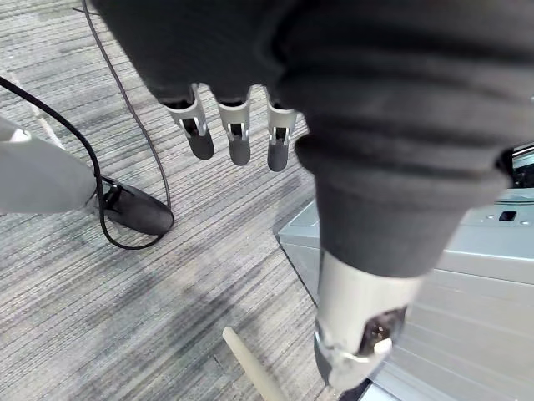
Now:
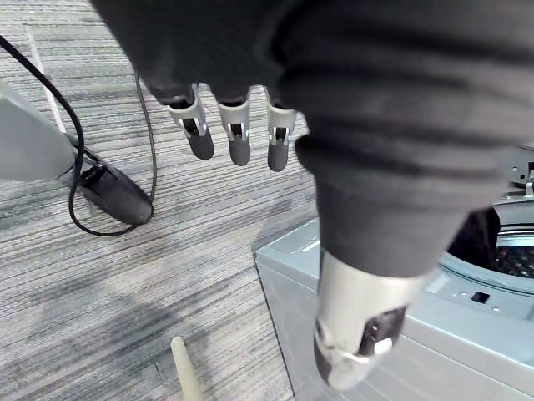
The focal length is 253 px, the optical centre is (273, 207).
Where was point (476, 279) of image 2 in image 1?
[501, 200]
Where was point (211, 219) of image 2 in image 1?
[228, 212]
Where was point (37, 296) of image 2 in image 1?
[92, 319]
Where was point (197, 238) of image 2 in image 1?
[220, 233]
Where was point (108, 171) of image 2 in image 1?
[124, 190]
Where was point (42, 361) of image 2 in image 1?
[113, 376]
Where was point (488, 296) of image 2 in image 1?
[515, 212]
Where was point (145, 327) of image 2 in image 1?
[195, 325]
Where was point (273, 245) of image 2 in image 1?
[293, 222]
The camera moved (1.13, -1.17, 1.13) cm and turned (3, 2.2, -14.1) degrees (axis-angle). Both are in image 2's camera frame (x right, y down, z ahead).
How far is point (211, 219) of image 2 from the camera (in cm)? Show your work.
In image 1: (228, 212)
Lens distortion: small
Without the rotation = (228, 212) rotated by (-3, -2.2, 14.1) degrees = (216, 213)
Disparity in y = 213 - 219 = -6 px, too small to triangulate
Depth by eye ~ 55.7 cm
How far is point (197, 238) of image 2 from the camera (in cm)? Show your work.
In image 1: (220, 233)
Lens distortion: small
Without the rotation = (220, 233) rotated by (-3, -2.2, 14.1) degrees = (203, 231)
Disparity in y = 231 - 238 = -7 px, too small to triangulate
Depth by eye ~ 54.3 cm
